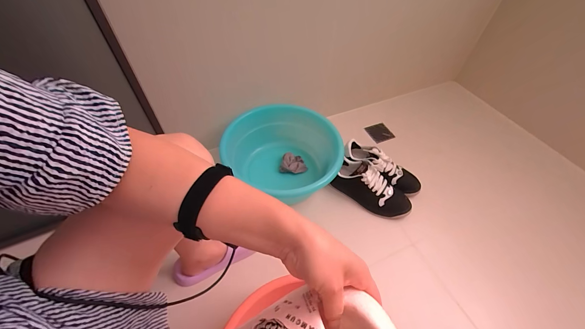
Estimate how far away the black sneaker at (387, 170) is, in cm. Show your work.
Edges: (345, 145), (421, 187)
Physical span across the line of sight ≈ 29.1 cm
Span in pixels = √((421 − 345)² + (187 − 145)²) = 87 px
Focal length ≈ 250 px
Distance = focal length × physical span / span in pixels = 250 × 29.1 / 87 = 83.6 cm
